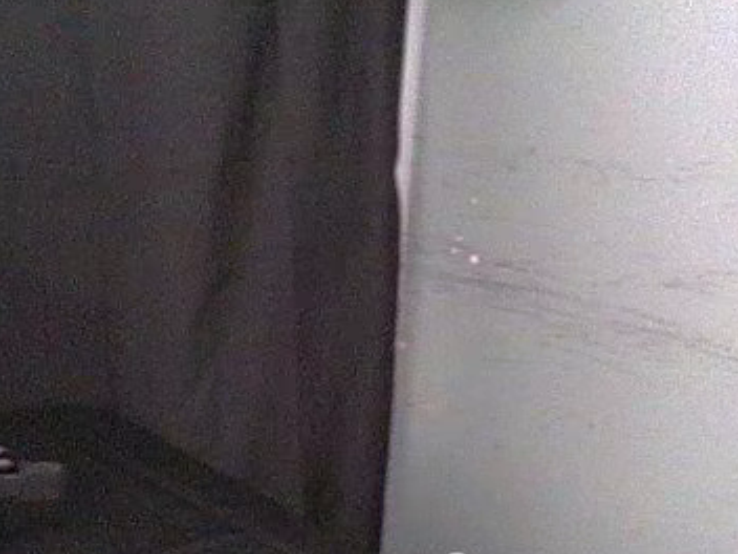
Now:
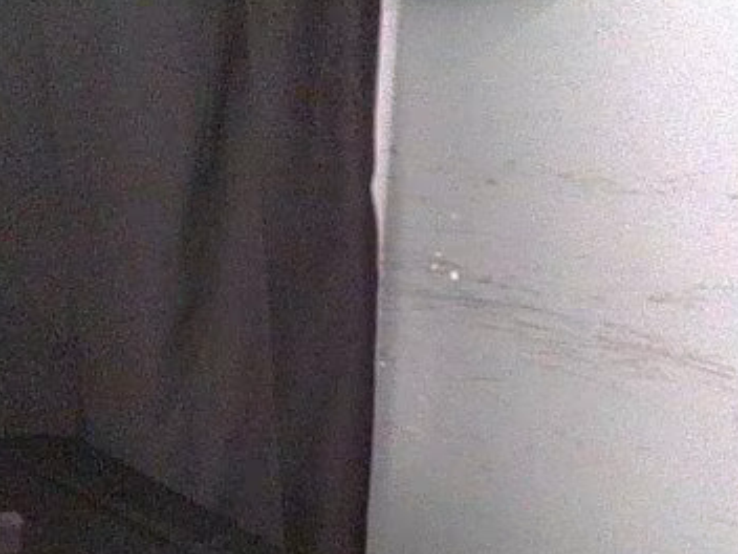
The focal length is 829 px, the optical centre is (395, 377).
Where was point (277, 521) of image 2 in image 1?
[298, 495]
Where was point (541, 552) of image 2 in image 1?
[553, 530]
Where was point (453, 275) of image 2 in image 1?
[473, 259]
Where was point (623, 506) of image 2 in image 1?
[633, 486]
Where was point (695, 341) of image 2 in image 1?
[706, 325]
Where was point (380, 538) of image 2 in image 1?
[397, 514]
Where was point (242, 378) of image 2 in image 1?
[266, 356]
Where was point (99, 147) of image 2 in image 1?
[134, 129]
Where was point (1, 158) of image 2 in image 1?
[41, 138]
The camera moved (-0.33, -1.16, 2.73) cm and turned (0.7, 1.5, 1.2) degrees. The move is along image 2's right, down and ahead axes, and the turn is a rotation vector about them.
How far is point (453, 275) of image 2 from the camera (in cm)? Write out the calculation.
Same point in image 1: (473, 259)
Lens distortion: small
Without the rotation = (473, 259) rotated by (-0.7, -1.5, -1.2) degrees = (449, 268)
Disparity in y = 268 − 275 = -7 px, too small to triangulate
Depth by eye ≈ 86.0 cm
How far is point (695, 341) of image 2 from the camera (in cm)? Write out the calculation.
Same point in image 1: (706, 325)
Lens distortion: small
Without the rotation = (706, 325) rotated by (-0.7, -1.5, -1.2) degrees = (680, 329)
Disparity in x = 680 − 695 = -15 px
Pixels from centre = 680 − 395 = 285 px
Depth = (focal length × move right − pixels from centre × move ahead) / disparity = (829 × (-0.33) − 285 × 2.73) / (-15) = (-273.57 − 778.05) / (-15) = -1051.62 / (-15) = 70.1 cm
